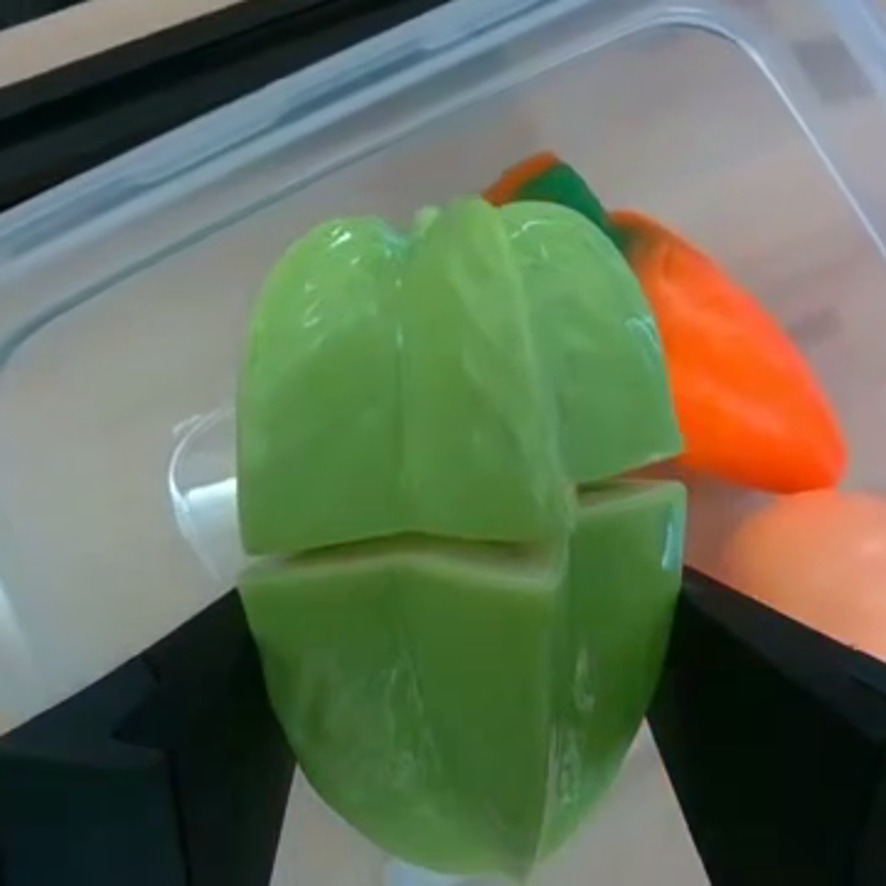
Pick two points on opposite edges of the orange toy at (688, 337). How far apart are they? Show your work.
Actual size ≈ 8.0 cm
Edges: (559, 160), (802, 491)
Size in the image = √((802 - 559)² + (491 - 160)²) = 411 px
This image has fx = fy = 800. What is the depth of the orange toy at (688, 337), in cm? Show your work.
Distance = focal length × actual size / size in the image = 800 × 8.0 / 411 = 15.6 cm
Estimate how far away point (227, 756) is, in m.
0.071
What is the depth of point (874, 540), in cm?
14.2
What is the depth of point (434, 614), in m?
0.077
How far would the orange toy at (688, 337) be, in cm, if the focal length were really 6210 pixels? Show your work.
Distance = focal length × actual size / size in the image = 6210 × 8.0 / 411 = 120.9 cm
